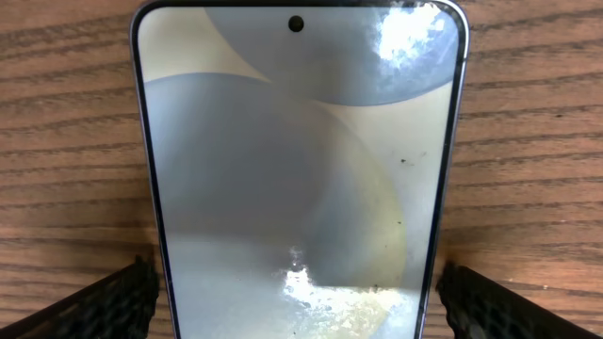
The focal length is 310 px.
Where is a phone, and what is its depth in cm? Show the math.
Location: (300, 94)
Endpoints: (150, 169), (447, 169)
Size in pixels = 447 - 150 = 297 px
Physical size ≈ 8.2 cm
Distance = focal length · physical size / size in pixels = 310 · 8.2 / 297 = 8.6 cm
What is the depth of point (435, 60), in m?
0.074
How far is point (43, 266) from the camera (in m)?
0.096
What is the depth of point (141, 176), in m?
0.086
